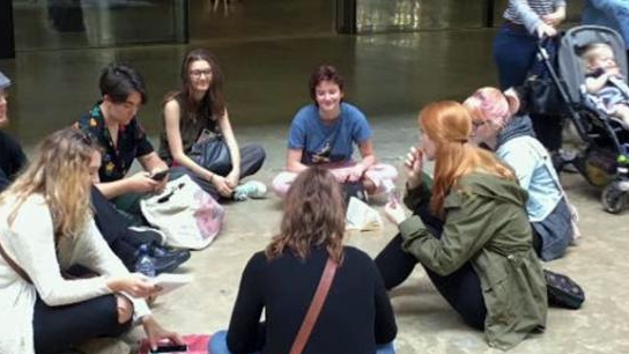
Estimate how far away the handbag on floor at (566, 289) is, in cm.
415.6
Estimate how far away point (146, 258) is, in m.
4.238
